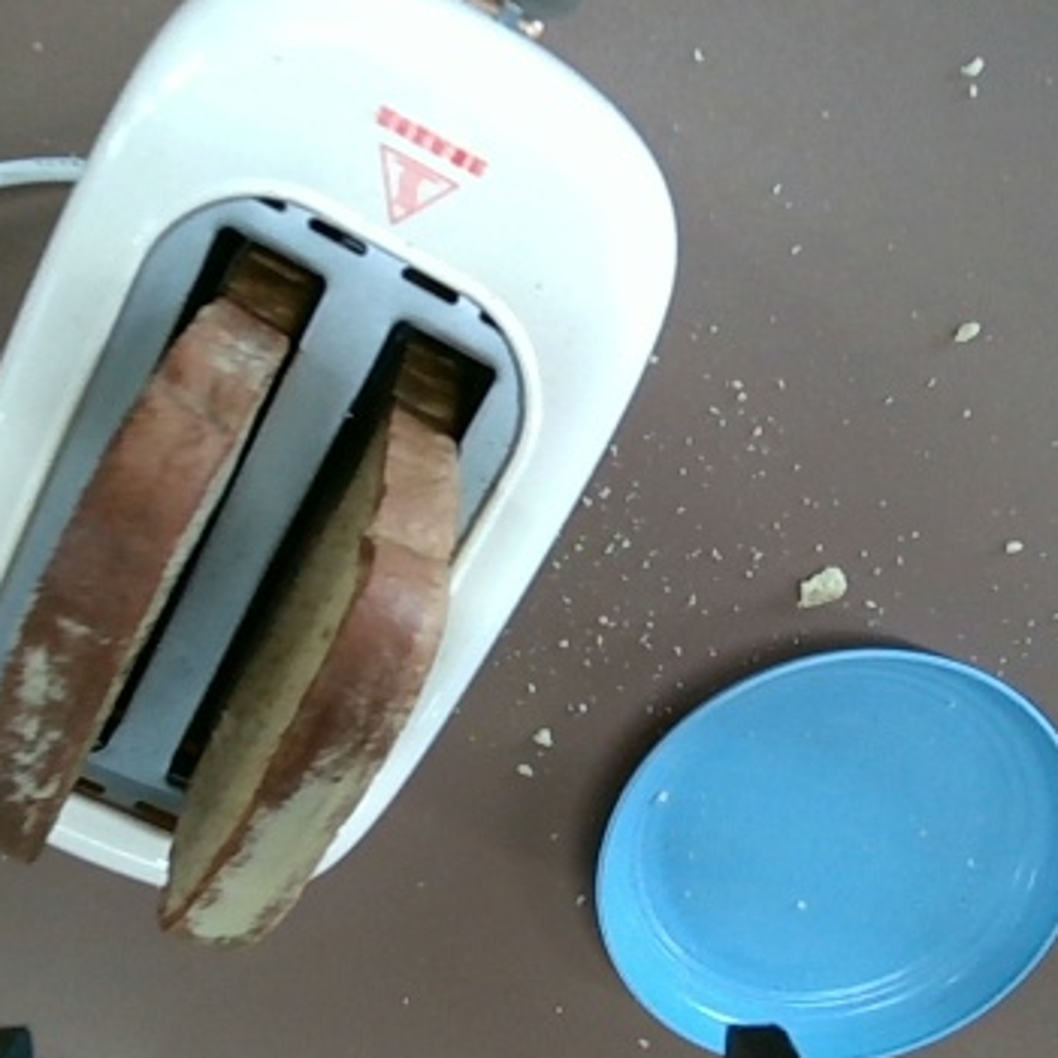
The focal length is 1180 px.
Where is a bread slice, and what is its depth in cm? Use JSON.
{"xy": [337, 669], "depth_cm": 20.0}
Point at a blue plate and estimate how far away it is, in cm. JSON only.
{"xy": [847, 853], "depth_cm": 48.7}
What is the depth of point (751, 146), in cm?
39.0
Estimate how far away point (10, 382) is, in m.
0.253
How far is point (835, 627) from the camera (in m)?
0.455
